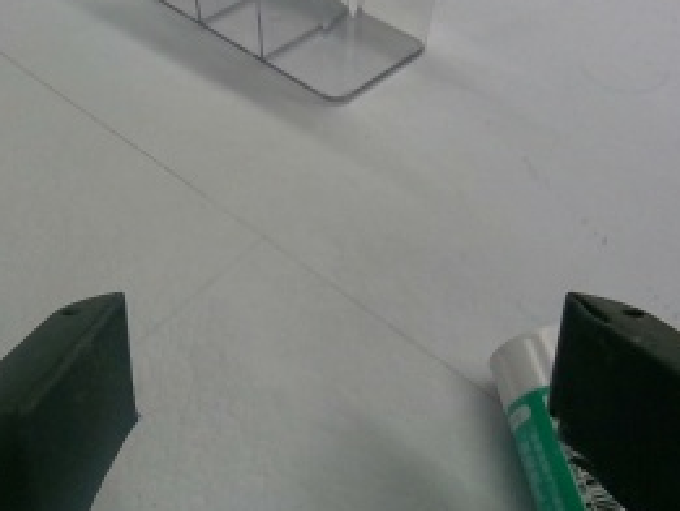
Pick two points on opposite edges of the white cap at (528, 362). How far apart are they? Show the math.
True span ~ 1.3 cm
Endpoints: (516, 338), (540, 387)
Apparent span = sqrt((540 - 516)**2 + (387 - 338)**2) = 55 px
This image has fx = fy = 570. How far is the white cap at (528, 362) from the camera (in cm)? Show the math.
Depth = focal length * true span / apparent span = 570 * 1.3 / 55 = 13.5 cm
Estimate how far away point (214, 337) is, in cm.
16.3
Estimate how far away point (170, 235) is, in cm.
18.6
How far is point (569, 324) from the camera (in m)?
0.090
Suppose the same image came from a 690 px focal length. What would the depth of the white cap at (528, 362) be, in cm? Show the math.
Depth = focal length * true span / apparent span = 690 * 1.3 / 55 = 16.3 cm
